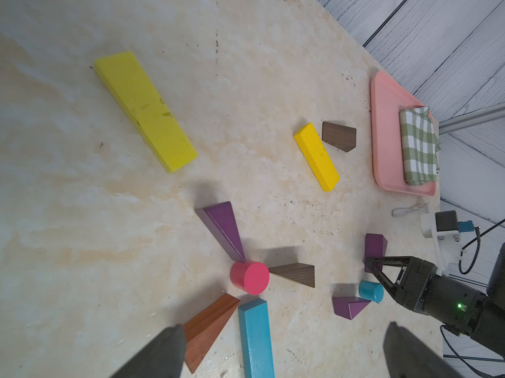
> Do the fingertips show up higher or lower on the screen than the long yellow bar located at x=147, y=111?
Lower
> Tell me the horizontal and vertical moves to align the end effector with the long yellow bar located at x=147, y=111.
Left by 10.7 cm and up by 7.1 cm
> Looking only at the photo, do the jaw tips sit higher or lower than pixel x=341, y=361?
Higher
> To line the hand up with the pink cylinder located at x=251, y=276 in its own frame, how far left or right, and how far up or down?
Left by 2.7 cm and down by 6.7 cm
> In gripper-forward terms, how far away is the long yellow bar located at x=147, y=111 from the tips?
Roughly 13.4 cm
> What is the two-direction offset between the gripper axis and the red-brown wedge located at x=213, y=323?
Left by 5.7 cm and down by 8.4 cm
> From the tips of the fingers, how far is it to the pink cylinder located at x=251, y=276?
Roughly 12.6 cm
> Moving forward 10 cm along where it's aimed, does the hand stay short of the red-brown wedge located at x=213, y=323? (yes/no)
No
